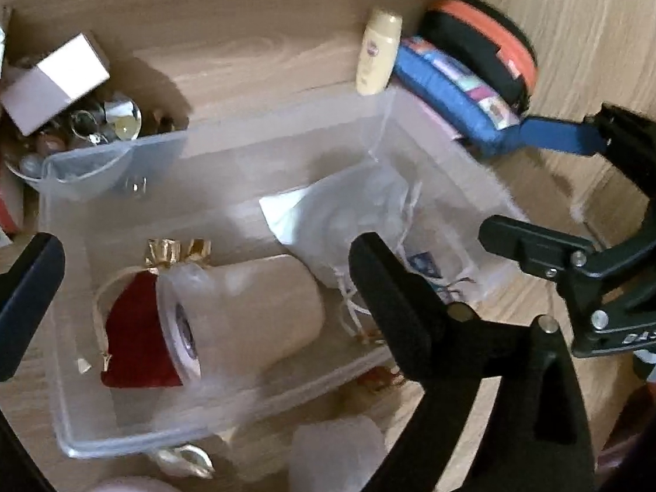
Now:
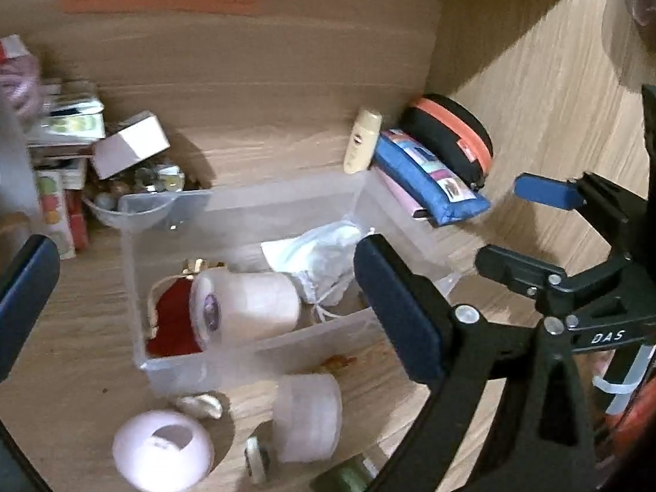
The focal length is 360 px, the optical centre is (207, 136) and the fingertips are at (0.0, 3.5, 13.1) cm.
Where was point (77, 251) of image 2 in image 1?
[12, 237]
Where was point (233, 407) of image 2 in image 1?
[231, 454]
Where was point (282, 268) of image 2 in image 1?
[290, 237]
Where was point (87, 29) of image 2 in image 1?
out of view
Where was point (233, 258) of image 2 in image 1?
[222, 224]
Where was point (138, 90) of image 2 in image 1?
[74, 6]
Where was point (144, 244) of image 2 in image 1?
[97, 217]
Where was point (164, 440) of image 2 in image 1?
out of view
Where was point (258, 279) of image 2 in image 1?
[252, 275]
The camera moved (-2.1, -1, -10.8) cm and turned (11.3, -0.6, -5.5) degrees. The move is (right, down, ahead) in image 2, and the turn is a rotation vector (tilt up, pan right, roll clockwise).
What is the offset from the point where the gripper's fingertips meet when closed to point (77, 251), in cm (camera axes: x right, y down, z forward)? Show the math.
Match in image 1: (12, 237)
Lens distortion: too large to triangulate
Depth by eye ~ 32.8 cm
Right of the camera ~ -12.9 cm
Down from the camera ~ 11.4 cm
Offset = (right, down, depth) - fingertips = (-12.9, 11.4, 32.8) - (0.0, 3.5, 13.1) = (-12.9, 7.9, 19.7) cm
Between the fingers? no
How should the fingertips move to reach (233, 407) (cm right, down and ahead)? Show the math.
Match in image 1: (231, 454)
Lens distortion: too large to triangulate
Depth by eye ~ 20.4 cm
Right of the camera ~ 1.9 cm
Down from the camera ~ 19.5 cm
Offset = (right, down, depth) - fingertips = (1.9, 19.5, 20.4) - (0.0, 3.5, 13.1) = (1.9, 16.0, 7.3) cm
Between the fingers? no
